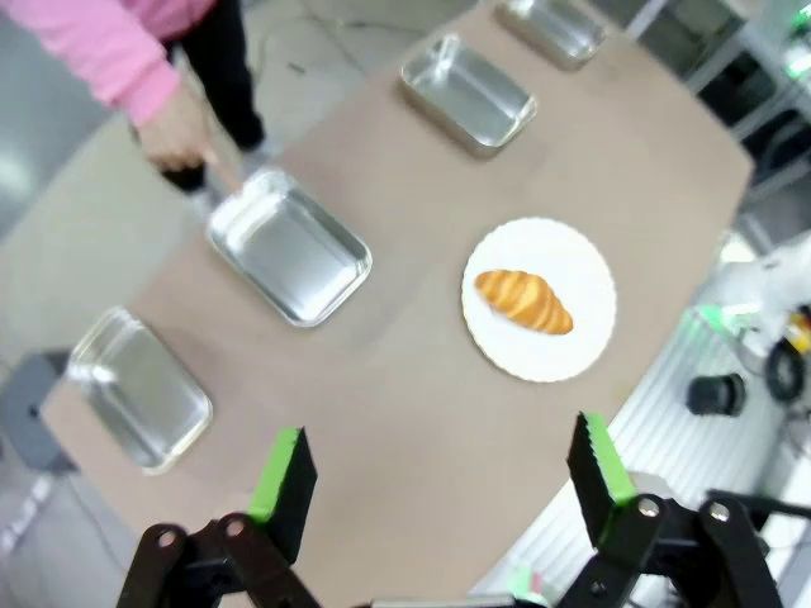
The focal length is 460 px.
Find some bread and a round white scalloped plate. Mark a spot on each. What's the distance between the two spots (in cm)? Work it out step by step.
Bread: at (522, 297), depth ~ 56.0 cm
Round white scalloped plate: at (539, 246), depth ~ 61.0 cm
Gap across the image ~ 8.1 cm
Depth gap = 61.0 - 56.0 = 5.0 cm
Straight-line distance = sqrt(gap across the image**2 + depth gap**2) = sqrt(8.1**2 + 5.0**2) = 9.5 cm
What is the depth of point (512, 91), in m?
0.63
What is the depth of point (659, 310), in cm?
63.4
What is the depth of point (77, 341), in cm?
134.9
